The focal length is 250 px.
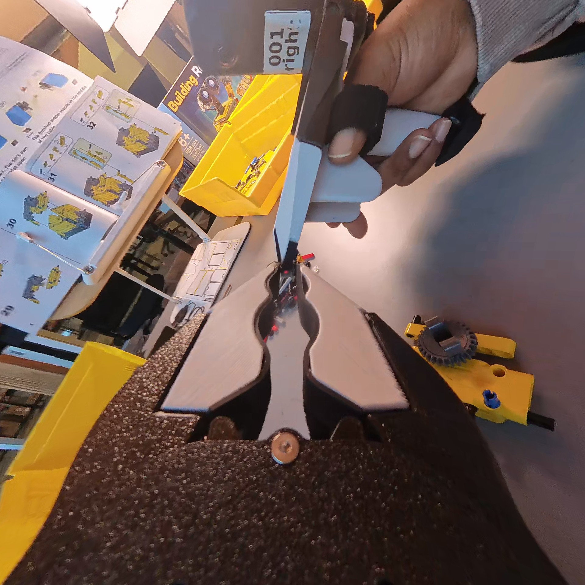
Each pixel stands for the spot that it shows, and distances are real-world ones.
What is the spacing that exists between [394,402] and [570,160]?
0.204 m

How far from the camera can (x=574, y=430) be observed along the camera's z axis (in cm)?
10.5

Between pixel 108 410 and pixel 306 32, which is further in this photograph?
pixel 306 32

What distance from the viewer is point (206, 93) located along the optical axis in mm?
567

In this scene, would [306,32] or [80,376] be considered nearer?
[306,32]

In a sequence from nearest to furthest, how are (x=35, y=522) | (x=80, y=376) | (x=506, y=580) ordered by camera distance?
1. (x=506, y=580)
2. (x=35, y=522)
3. (x=80, y=376)

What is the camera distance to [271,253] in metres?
0.358

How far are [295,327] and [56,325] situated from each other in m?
5.176

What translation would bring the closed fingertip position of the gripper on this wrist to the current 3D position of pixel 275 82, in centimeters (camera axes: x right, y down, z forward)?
(-2.9, -34.0, 26.1)

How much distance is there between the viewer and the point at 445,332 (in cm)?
13.9

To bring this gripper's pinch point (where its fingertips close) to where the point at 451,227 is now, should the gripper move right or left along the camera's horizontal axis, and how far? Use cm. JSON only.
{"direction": "right", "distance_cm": 12.1}

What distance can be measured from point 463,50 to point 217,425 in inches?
8.76

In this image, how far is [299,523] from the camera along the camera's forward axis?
0.138 feet

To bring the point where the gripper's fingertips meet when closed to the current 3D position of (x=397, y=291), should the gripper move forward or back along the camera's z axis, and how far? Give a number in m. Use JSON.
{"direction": "forward", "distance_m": 0.040}

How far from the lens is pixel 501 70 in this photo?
0.223 meters

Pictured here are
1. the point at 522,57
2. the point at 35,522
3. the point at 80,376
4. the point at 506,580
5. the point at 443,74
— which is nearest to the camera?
the point at 506,580

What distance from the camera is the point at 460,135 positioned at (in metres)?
0.163

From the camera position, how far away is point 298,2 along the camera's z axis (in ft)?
0.502

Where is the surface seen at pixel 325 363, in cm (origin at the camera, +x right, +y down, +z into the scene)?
(1.0, 2.2, 7.6)

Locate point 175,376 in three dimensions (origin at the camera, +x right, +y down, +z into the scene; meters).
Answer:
(-0.034, 0.024, 0.072)

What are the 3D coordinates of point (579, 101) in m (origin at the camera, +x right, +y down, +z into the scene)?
(0.193, -0.129, 0.165)

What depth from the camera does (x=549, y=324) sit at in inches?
4.95

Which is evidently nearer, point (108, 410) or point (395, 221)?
point (108, 410)

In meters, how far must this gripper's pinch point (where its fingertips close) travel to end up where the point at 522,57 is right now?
0.275

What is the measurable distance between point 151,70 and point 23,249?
494mm

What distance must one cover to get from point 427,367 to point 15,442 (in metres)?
4.344

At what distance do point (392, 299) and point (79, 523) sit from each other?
19.2 cm
